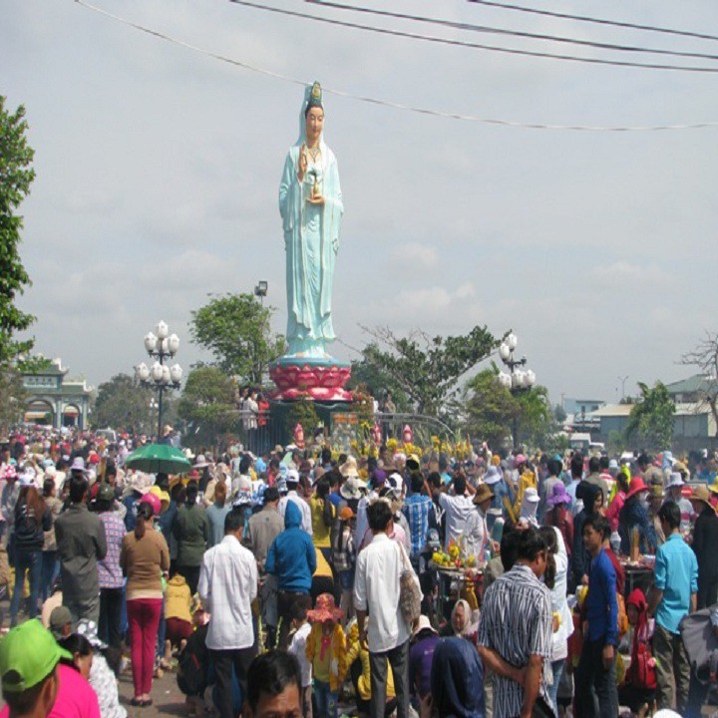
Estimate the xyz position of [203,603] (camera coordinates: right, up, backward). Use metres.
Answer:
(-1.03, -1.63, -7.87)

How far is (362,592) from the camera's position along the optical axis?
292 inches

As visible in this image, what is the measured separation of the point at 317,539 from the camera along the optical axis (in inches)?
436

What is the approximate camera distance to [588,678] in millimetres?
6785

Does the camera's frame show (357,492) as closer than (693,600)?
No

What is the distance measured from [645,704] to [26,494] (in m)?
6.01

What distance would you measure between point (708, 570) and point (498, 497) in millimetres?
4686

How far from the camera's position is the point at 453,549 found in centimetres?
970

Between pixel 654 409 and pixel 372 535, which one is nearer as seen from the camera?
pixel 372 535

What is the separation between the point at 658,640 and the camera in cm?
800

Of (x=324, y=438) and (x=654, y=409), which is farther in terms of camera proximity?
(x=654, y=409)

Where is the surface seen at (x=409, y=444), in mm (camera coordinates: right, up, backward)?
(846, -1433, -19828)

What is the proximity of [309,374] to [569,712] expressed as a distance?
22.2 m

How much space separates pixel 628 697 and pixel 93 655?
3740 millimetres

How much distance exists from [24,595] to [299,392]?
17.2 m

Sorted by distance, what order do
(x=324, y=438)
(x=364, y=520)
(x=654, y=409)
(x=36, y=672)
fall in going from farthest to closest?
(x=654, y=409), (x=324, y=438), (x=364, y=520), (x=36, y=672)

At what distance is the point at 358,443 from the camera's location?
71.8 ft

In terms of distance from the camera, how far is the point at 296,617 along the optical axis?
811 cm

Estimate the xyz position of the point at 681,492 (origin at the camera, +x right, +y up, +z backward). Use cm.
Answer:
(327, -135, -1195)

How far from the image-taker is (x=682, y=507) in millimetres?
12109

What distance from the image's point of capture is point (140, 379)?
2888 cm

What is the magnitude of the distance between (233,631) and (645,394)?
129ft

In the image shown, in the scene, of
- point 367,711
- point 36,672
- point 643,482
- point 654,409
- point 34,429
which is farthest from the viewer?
point 34,429
